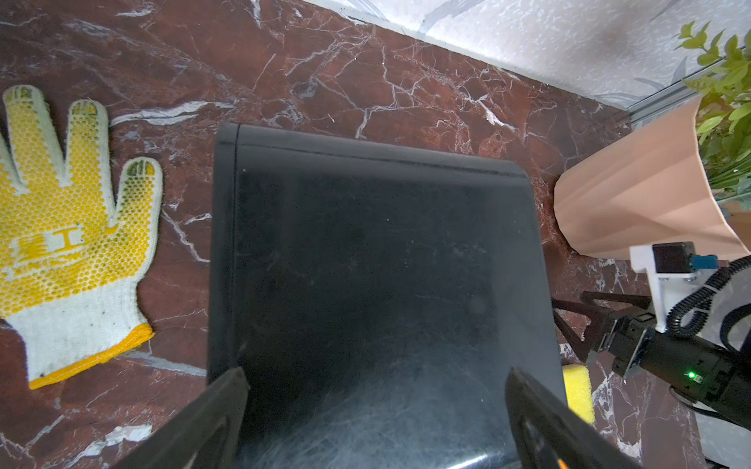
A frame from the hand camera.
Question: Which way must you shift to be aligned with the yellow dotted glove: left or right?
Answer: left

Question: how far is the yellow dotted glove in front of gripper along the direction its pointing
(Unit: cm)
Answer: 13

